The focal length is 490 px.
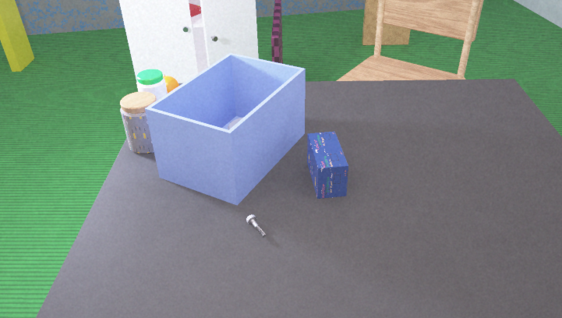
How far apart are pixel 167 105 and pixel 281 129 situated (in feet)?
0.806

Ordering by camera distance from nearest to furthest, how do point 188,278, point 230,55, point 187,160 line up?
point 188,278 < point 187,160 < point 230,55

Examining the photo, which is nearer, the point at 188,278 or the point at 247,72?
the point at 188,278

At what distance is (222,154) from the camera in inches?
36.12

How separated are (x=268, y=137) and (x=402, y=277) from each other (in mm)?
390

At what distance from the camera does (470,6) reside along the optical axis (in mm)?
1875

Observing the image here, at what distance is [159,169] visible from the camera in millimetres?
1041

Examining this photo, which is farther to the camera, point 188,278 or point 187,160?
point 187,160

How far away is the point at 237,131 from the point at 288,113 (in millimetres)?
204

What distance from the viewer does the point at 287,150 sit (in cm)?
112.2

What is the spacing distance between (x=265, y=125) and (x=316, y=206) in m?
0.192

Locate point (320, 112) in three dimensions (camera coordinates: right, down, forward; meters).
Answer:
(0.103, -0.120, 1.270)

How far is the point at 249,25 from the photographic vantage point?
230.0cm

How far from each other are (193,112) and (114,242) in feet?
1.116

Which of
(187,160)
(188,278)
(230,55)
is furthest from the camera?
(230,55)

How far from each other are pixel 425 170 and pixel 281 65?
1.287ft

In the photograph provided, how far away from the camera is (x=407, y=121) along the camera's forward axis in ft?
4.019

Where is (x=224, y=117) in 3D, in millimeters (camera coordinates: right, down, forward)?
(-139, -103, 1212)

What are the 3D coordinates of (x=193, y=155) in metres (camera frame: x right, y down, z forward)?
(-0.171, -0.007, 0.960)

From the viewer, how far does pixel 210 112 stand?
1149 millimetres

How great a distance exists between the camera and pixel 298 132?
115.5cm

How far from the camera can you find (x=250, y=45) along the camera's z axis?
92.87 inches

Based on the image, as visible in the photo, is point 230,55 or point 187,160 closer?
point 187,160
